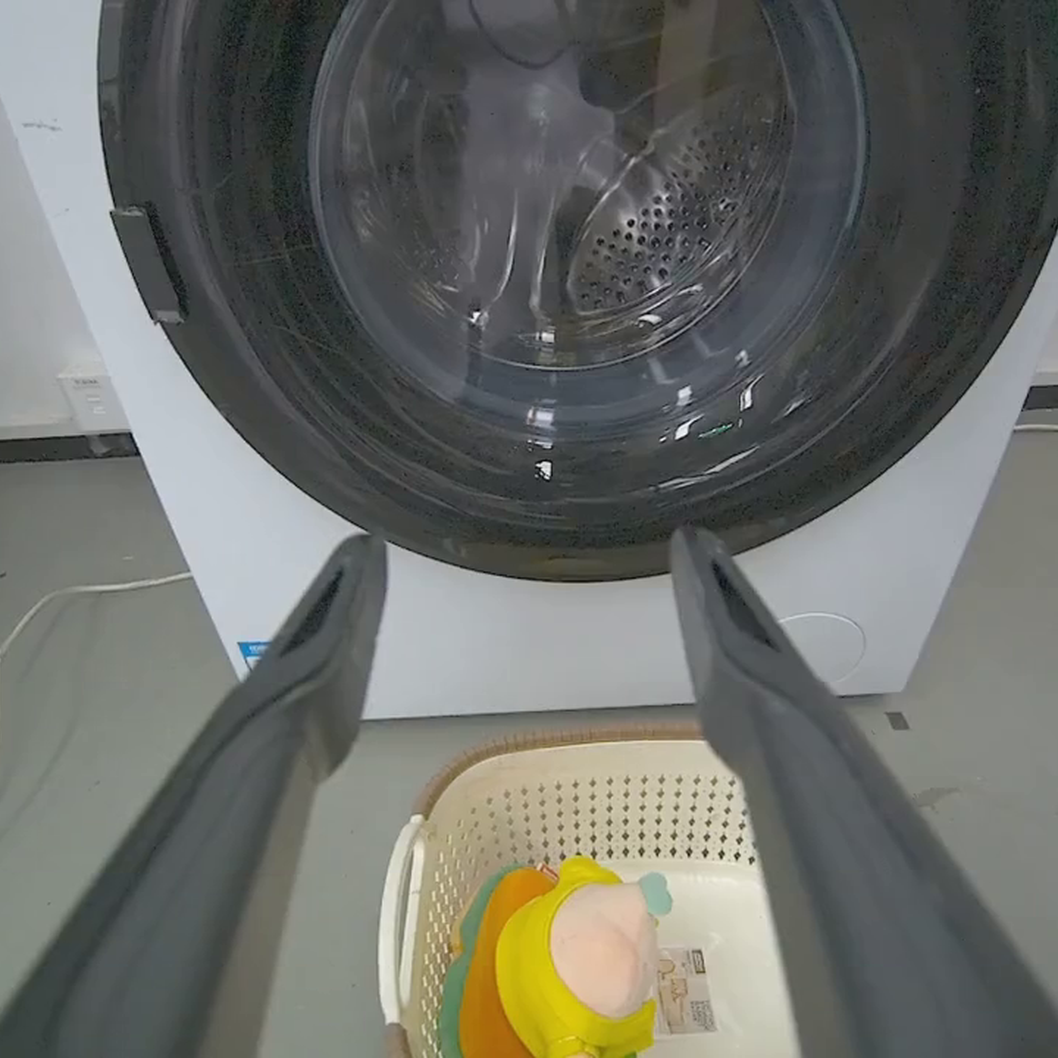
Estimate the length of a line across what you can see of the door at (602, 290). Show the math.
Real span ≈ 47.8 cm
Opposite edges: (144, 290), (1029, 290)
Span in pixels = 1029 - 144 = 885 px
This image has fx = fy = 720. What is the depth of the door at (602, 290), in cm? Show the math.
Depth = focal length × real span / span in pixels = 720 × 47.8 / 885 = 38.9 cm
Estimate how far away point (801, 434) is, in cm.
43.8
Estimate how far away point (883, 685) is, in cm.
66.0
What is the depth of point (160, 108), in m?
0.340
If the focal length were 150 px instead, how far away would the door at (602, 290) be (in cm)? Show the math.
Depth = focal length × real span / span in pixels = 150 × 47.8 / 885 = 8.1 cm
